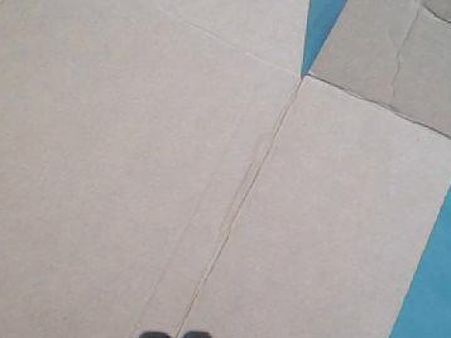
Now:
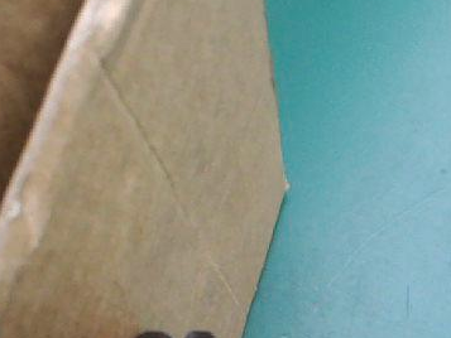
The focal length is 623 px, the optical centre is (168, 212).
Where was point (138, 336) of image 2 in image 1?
moved
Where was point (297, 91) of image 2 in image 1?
out of view
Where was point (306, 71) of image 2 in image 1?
out of view
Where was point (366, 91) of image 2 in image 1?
out of view
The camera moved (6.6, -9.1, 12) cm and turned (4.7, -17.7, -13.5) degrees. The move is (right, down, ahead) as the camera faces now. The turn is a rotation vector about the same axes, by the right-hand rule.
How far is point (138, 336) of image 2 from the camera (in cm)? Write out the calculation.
Match in image 1: it moved, so can't triangulate
Depth by eye ≈ 12.1 cm
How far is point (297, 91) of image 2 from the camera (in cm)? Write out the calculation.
Match in image 1: out of view, so can't triangulate
Depth by eye ≈ 27.5 cm
